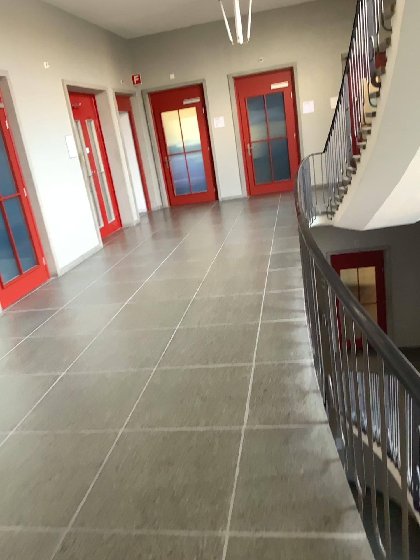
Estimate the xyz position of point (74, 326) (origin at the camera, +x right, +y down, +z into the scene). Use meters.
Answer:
(-1.24, 0.43, 4.23)

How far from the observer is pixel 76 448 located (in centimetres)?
249

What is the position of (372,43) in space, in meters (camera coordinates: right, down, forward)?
(1.39, -2.03, 4.03)

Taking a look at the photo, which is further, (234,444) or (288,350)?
(288,350)

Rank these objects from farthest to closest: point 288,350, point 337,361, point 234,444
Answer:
1. point 288,350
2. point 234,444
3. point 337,361

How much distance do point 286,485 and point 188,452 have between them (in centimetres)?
53

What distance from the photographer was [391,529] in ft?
4.51

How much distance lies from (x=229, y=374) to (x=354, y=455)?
1.25 metres

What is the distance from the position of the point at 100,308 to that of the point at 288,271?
1.94 metres

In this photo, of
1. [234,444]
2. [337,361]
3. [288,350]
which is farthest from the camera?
[288,350]

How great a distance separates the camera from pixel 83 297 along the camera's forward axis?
16.3 ft

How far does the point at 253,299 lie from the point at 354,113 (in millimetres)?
2108

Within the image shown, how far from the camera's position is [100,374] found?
3.26 metres

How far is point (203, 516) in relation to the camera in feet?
6.34

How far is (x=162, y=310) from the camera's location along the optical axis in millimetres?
4266

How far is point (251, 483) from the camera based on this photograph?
2078 millimetres

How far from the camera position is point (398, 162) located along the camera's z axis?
14.6 feet

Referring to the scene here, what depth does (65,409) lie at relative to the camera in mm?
2883

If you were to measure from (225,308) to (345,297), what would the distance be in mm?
2451

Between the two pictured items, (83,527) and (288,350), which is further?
(288,350)

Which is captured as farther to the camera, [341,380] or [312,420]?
[312,420]

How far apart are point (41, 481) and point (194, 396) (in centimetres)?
95

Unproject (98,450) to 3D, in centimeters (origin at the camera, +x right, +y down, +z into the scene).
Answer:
(-59, 90, 245)
